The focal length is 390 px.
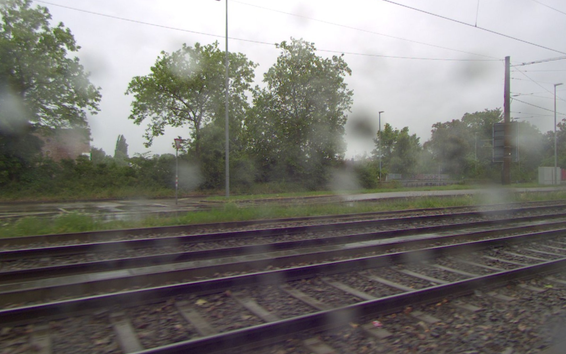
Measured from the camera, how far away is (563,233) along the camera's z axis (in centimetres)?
878

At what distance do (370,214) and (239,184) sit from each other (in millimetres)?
21190

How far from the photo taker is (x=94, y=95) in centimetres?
2310

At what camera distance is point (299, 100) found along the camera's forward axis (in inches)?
1657

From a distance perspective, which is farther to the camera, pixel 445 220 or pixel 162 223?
pixel 445 220

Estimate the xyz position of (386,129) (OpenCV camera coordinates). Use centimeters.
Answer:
(1373, -606, 5186)

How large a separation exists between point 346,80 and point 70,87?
2551 cm

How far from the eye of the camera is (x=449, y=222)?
9704 millimetres

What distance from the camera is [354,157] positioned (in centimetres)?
4403

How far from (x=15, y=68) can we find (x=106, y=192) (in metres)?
8.77

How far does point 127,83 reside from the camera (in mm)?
26827

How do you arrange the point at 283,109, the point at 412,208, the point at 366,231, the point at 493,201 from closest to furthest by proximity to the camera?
1. the point at 366,231
2. the point at 412,208
3. the point at 493,201
4. the point at 283,109

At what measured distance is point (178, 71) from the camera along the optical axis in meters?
26.2

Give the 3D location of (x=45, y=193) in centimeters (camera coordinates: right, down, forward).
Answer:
(-1431, 94, 2325)

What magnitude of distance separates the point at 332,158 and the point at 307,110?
21.3 feet

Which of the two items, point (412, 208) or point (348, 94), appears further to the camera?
point (348, 94)

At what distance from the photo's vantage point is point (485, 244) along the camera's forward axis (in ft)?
24.5

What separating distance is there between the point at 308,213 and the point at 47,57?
18.1 meters

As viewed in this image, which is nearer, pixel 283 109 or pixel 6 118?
pixel 6 118

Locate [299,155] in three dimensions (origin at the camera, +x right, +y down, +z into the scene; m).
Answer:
(1.57, -1.96, 37.59)

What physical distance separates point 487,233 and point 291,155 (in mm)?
28760

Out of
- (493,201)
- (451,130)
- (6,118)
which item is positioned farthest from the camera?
(451,130)

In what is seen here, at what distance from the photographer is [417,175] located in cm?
5441
